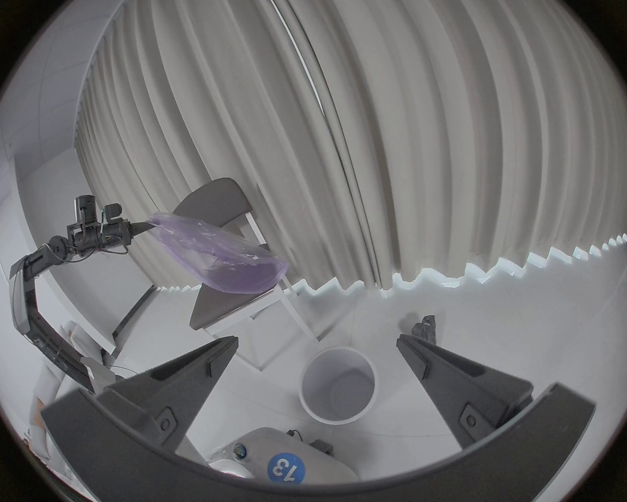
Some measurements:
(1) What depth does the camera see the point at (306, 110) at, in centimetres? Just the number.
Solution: 50.7
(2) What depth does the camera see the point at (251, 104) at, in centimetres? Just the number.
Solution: 55.9
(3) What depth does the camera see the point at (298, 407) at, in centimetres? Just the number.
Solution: 54.4
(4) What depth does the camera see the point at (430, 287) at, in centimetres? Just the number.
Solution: 77.2
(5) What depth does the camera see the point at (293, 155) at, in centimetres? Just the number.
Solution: 60.0
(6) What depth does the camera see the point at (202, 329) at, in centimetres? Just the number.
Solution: 52.8
